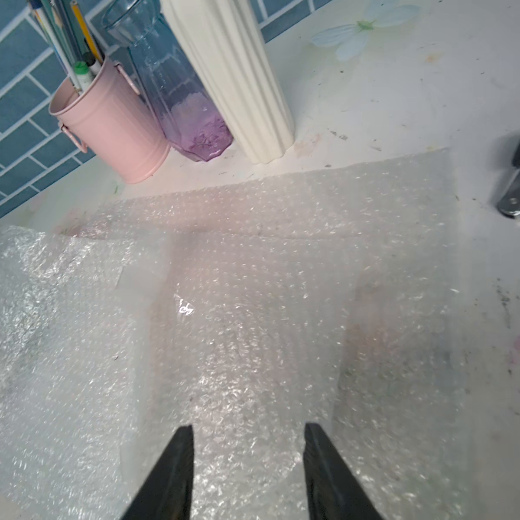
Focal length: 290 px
<question>vertical offset of the white ribbed vase located at (215, 27) from the tool axis in the gripper's own frame in millimetres? No need to be exact. Use signs: + is up.</question>
<answer>139</answer>
<question>vertical offset of the pink cup located at (108, 116) from the tool axis in the gripper's own frame in millimetres? No need to be exact. Count up as positive.</question>
<answer>85</answer>
<question>How far laterally do the gripper fingers have to travel to be aligned with the pink cup located at (108, 116) in millimetres? No need to be exact. Count right as positive.</question>
<answer>-158</answer>
<question>Is it a move to the right to line the TCP up with the white ribbed vase located at (215, 27)?</question>
<answer>nope</answer>
